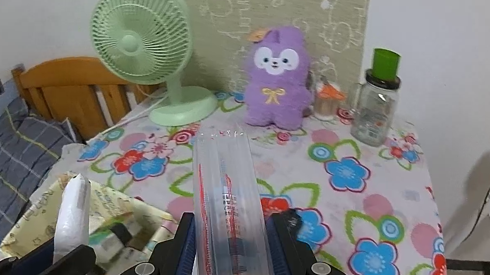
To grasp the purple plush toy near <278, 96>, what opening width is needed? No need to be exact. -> 12cm
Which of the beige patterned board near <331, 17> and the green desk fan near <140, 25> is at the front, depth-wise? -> the green desk fan
